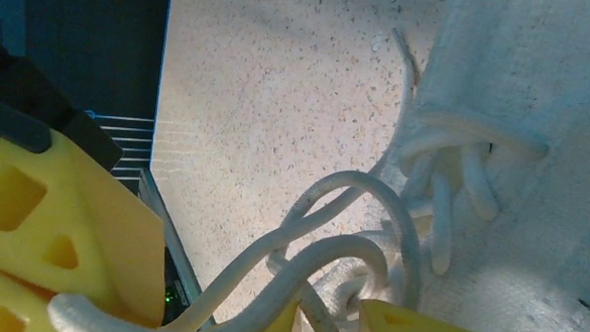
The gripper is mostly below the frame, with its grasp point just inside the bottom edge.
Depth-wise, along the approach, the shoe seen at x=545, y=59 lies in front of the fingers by 4.0 cm.
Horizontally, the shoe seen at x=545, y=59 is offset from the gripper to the right.
